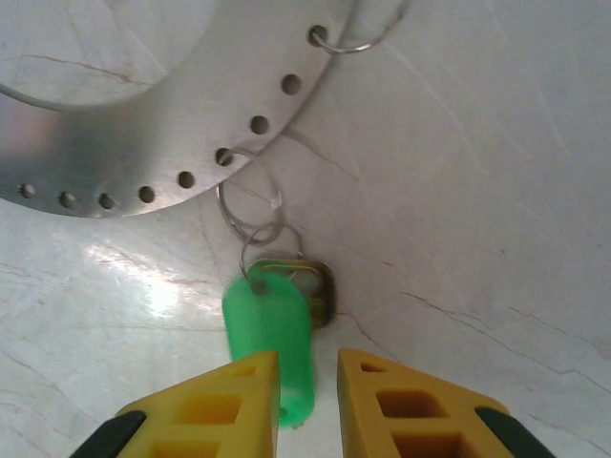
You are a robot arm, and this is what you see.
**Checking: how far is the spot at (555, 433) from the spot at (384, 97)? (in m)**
0.104

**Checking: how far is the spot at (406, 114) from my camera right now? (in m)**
0.088

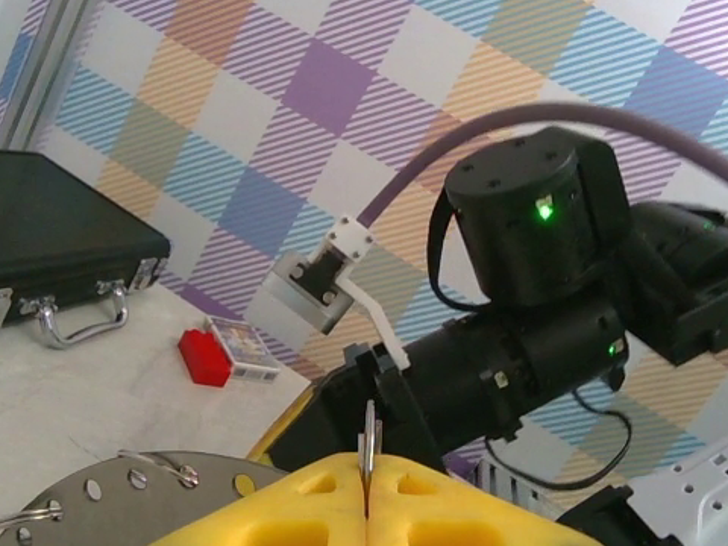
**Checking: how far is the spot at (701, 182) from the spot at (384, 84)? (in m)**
0.375

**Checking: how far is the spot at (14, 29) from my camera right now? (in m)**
0.708

